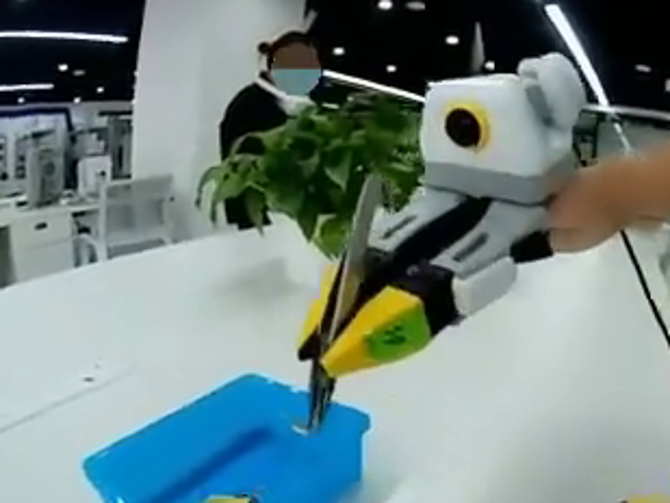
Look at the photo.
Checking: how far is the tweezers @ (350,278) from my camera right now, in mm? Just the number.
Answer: 208
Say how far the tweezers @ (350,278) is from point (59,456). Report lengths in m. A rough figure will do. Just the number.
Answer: 0.31
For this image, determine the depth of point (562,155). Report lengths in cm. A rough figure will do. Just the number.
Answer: 22
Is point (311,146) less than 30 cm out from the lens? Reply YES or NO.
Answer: NO
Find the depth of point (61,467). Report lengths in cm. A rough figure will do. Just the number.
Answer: 30
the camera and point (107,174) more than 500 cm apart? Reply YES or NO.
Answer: NO
